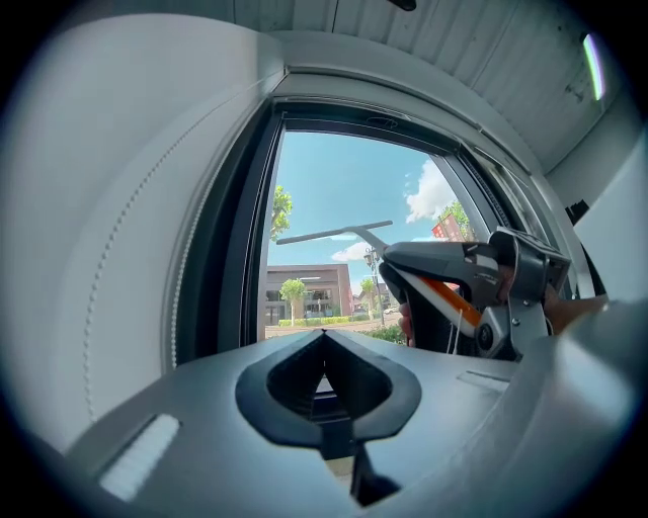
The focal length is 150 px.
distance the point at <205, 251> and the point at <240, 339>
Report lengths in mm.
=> They're about 106 mm apart.
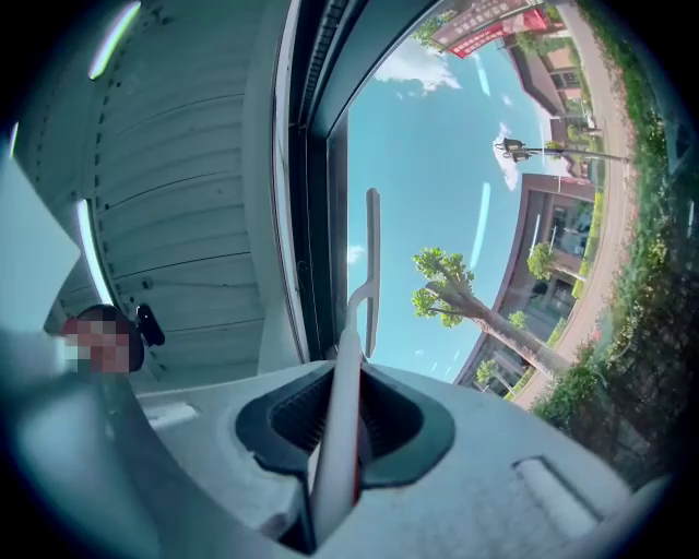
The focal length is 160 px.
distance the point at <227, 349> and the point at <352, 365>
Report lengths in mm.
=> They're about 2074 mm apart.
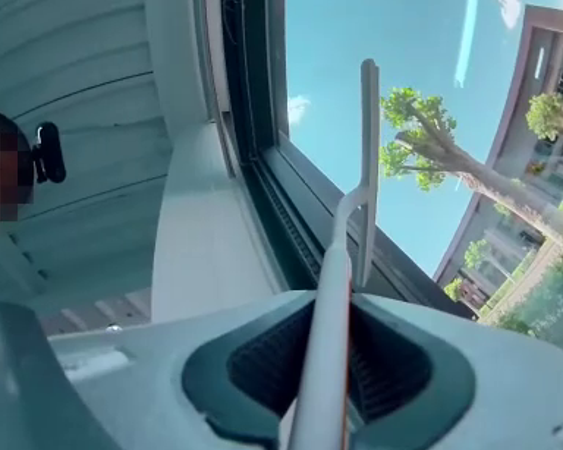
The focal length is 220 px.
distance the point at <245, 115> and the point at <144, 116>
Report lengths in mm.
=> They're about 1137 mm apart.
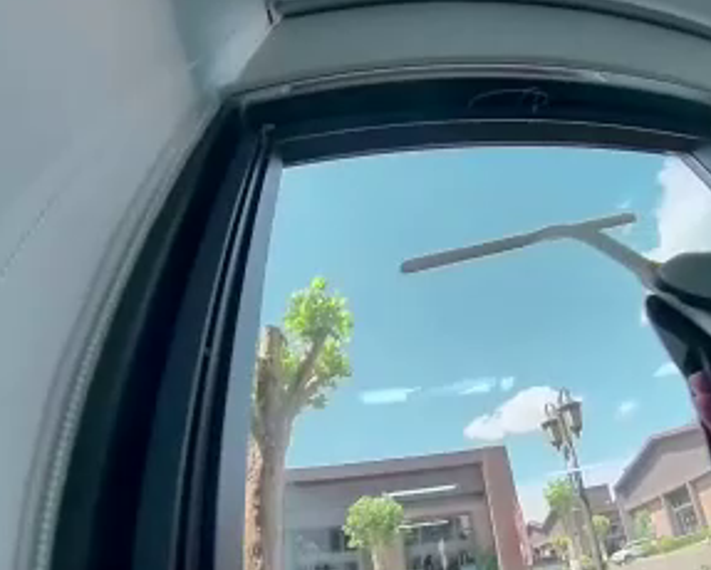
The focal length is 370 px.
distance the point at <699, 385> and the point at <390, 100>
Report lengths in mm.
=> They're about 500 mm apart.
